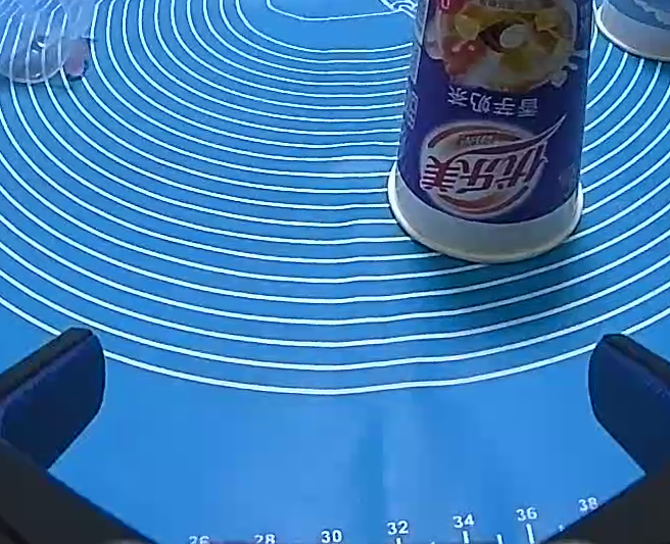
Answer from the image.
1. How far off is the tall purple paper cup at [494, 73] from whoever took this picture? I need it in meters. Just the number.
0.232
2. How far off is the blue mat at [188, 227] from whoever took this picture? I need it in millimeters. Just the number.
302
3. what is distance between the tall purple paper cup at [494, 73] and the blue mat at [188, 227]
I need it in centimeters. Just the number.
13.7
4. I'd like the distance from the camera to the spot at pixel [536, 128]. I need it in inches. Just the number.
9.6
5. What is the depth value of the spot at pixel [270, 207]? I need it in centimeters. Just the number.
30.7
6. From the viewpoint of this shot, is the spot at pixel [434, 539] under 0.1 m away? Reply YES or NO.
NO
